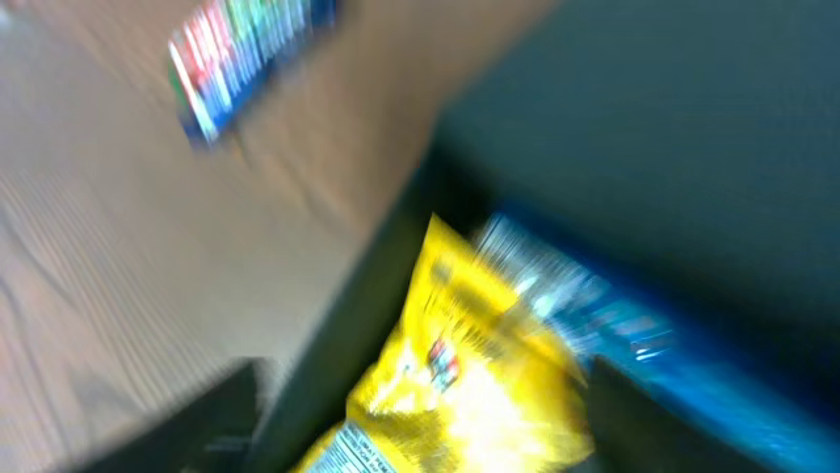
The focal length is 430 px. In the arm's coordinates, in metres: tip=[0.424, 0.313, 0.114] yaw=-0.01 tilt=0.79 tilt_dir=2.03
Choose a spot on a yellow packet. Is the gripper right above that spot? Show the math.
Yellow packet: pixel (465, 405)
Spot straight below the gripper: (499, 373)
Error right in the image ~ -0.014 m
Error up in the image ~ -0.012 m
Image right, in the arm's axes = (cos(yaw), sin(yaw)) = (cos(-0.01), sin(-0.01)) = (1.000, -0.010)
Image up, in the arm's axes = (-sin(yaw), cos(yaw)) = (0.010, 1.000)
Move = error right * image right + error up * image up = -0.014 * (1.000, -0.010) + (-0.012) * (0.010, 1.000) = (-0.014, -0.012) m
Goal = tip + move = (0.424, 0.313) + (-0.014, -0.012) = (0.410, 0.301) m
Distance to move = sqrt((-0.014)**2 + (-0.012)**2) = 0.018 m
Lined up (within 0.02 m)? 0.018 < 0.02, so yes
